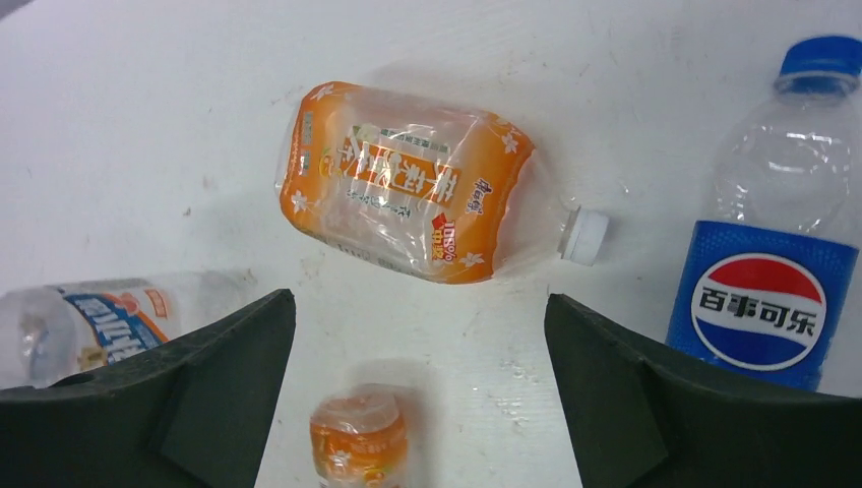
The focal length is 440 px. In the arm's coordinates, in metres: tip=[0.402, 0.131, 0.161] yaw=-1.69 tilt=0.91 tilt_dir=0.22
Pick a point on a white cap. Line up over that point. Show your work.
White cap: pixel (585, 238)
Spot straight below the gripper: (497, 270)
Offset right in the image ~ 0.044 m
Offset up in the image ~ 0.018 m
Image right, in the arm's axes = (cos(yaw), sin(yaw)) = (cos(-1.69), sin(-1.69)) = (-0.119, -0.993)
Image up, in the arm's axes = (-sin(yaw), cos(yaw)) = (0.993, -0.119)
Move = offset right * image right + offset up * image up = 0.044 * (-0.119, -0.993) + 0.018 * (0.993, -0.119) = (0.013, -0.046) m
Goal = tip + move = (0.402, 0.131) + (0.013, -0.046) = (0.415, 0.085) m
Length of the move = sqrt(0.013**2 + (-0.046)**2) = 0.048 m
Lined up to begin with (within 0.02 m)? 0.048 >= 0.02, so no
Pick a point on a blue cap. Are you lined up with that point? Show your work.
Blue cap: pixel (827, 53)
Spot straight below the gripper: (497, 270)
Offset right in the image ~ 0.152 m
Offset up in the image ~ 0.107 m
Image right, in the arm's axes = (cos(yaw), sin(yaw)) = (cos(-1.69), sin(-1.69)) = (-0.119, -0.993)
Image up, in the arm's axes = (-sin(yaw), cos(yaw)) = (0.993, -0.119)
Move = offset right * image right + offset up * image up = 0.152 * (-0.119, -0.993) + 0.107 * (0.993, -0.119) = (0.088, -0.164) m
Goal = tip + move = (0.402, 0.131) + (0.088, -0.164) = (0.490, -0.033) m
Length of the move = sqrt(0.088**2 + (-0.164)**2) = 0.186 m
Lined up (within 0.02 m)? 0.186 >= 0.02, so no
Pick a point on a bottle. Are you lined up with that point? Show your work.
Bottle: pixel (411, 185)
Spot straight below the gripper: (497, 270)
Offset right in the image ~ -0.043 m
Offset up in the image ~ 0.047 m
Image right, in the arm's axes = (cos(yaw), sin(yaw)) = (cos(-1.69), sin(-1.69)) = (-0.119, -0.993)
Image up, in the arm's axes = (-sin(yaw), cos(yaw)) = (0.993, -0.119)
Move = offset right * image right + offset up * image up = -0.043 * (-0.119, -0.993) + 0.047 * (0.993, -0.119) = (0.052, 0.037) m
Goal = tip + move = (0.402, 0.131) + (0.052, 0.037) = (0.454, 0.168) m
Length of the move = sqrt(0.052**2 + 0.037**2) = 0.064 m
Lined up (within 0.02 m)? 0.064 >= 0.02, so no
